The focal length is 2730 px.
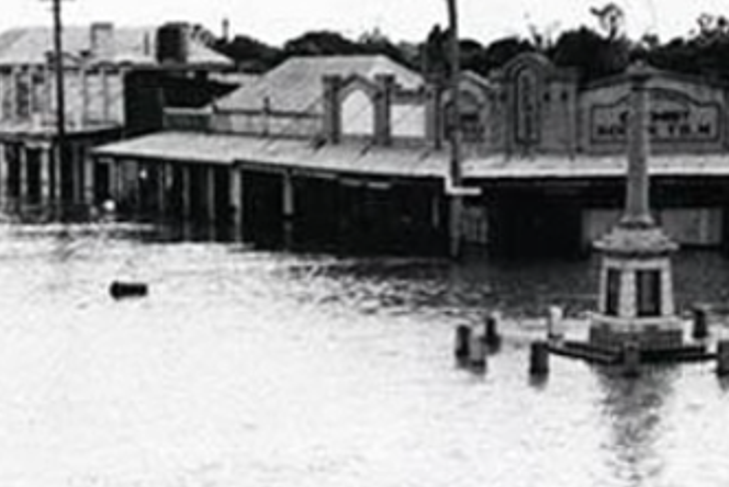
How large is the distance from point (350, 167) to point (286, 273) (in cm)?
1013

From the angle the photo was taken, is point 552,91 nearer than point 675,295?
No

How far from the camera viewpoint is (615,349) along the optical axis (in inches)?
1698

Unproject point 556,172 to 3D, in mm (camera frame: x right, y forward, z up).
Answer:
(4609, 65589, 1711)

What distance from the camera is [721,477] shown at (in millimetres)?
31413

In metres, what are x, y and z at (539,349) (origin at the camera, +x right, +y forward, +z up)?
(2.66, 41.56, -1.62)

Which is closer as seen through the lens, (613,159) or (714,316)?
(714,316)

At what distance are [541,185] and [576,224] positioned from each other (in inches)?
126

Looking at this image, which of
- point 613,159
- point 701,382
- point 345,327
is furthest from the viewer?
point 613,159

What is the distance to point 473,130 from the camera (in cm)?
7136

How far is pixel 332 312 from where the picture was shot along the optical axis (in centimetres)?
5232

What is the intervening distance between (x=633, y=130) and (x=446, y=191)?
23.6 m

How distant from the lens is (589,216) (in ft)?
229

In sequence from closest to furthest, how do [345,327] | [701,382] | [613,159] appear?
[701,382]
[345,327]
[613,159]

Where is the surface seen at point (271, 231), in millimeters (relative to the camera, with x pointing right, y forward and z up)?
(-2705, 79137, 350)

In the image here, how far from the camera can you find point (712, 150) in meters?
68.3

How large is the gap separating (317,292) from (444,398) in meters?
18.2

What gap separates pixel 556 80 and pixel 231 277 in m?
11.5

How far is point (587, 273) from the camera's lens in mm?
61599

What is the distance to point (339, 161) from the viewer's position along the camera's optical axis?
74.3 m

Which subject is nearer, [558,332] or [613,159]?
[558,332]

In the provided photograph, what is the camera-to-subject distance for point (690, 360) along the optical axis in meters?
43.3

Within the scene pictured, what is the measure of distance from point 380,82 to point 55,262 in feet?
43.3
